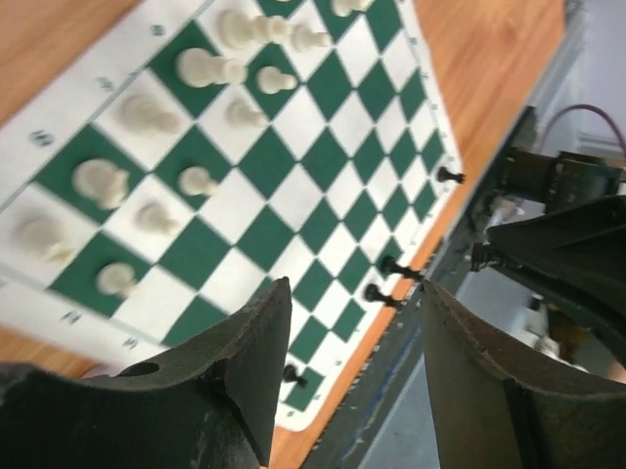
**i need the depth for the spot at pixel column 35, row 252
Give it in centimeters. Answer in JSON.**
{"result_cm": 21}

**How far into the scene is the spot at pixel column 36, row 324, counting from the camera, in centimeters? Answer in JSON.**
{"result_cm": 22}

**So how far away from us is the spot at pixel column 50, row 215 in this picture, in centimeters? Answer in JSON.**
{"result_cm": 21}

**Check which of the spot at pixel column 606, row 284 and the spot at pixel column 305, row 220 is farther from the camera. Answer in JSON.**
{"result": "spot at pixel column 305, row 220"}

